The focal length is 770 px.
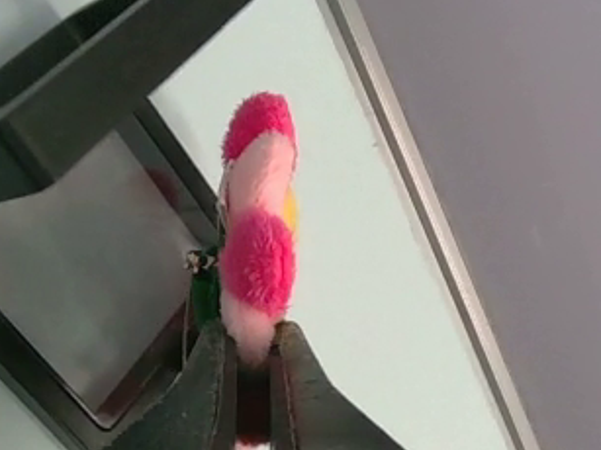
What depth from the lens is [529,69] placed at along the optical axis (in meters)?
0.279

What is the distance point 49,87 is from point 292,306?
0.441 feet

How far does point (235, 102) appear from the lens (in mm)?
214

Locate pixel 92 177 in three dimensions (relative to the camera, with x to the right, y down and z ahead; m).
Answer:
(-0.049, -0.011, 0.177)

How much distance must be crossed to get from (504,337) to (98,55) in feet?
0.939

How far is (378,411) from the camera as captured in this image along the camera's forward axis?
248 millimetres

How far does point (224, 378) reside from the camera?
0.357 feet

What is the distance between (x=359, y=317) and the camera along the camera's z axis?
245 millimetres

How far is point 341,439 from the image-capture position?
8.7cm

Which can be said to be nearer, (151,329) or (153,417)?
(153,417)

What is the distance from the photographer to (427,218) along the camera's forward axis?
30.6cm

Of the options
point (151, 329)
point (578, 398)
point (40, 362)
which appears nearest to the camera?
point (40, 362)

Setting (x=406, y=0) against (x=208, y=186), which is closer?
(x=208, y=186)

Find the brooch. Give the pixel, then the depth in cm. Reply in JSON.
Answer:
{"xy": [257, 218], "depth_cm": 12.9}

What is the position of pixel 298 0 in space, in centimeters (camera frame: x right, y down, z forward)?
(-0.1, -6.8, 23.7)

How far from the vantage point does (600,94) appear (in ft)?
0.891

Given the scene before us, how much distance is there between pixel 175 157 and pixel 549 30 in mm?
148

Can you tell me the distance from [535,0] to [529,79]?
0.029 m

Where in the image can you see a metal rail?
(380, 108)
